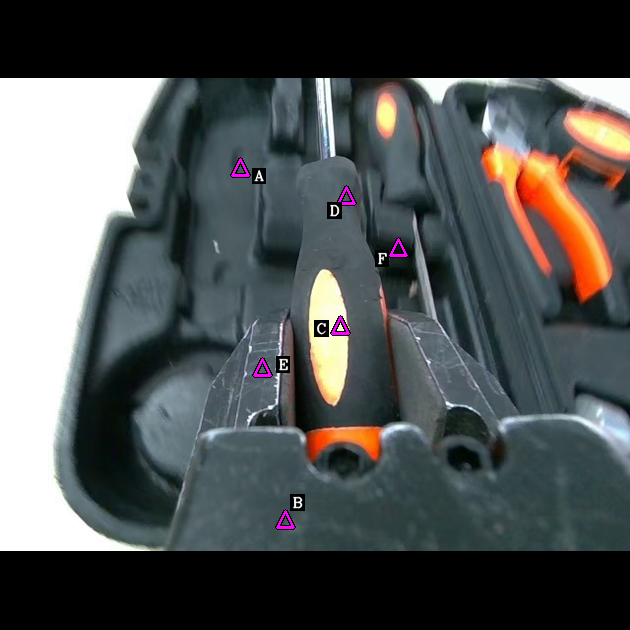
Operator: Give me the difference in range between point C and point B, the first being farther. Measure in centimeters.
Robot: 4.9 centimetres.
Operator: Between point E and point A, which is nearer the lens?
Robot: Point E.
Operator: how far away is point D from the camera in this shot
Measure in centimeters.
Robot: 11.3 centimetres.
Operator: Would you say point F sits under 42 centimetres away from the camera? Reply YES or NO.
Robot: YES.
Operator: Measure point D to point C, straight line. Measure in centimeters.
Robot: 4.5 centimetres.
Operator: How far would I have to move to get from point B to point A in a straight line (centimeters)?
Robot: 18.4 centimetres.
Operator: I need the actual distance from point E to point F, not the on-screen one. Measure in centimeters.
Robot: 11.5 centimetres.
